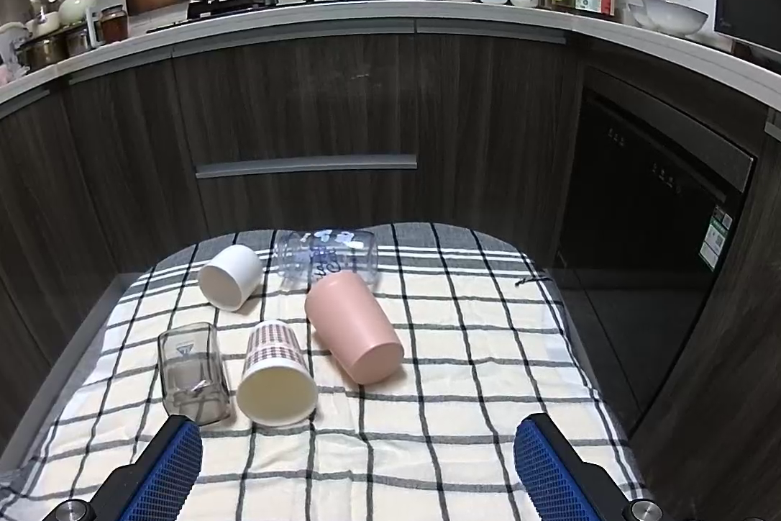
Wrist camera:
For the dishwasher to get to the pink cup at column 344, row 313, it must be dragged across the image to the left.
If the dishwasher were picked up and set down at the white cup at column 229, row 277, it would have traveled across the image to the left.
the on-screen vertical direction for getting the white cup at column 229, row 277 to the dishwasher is up
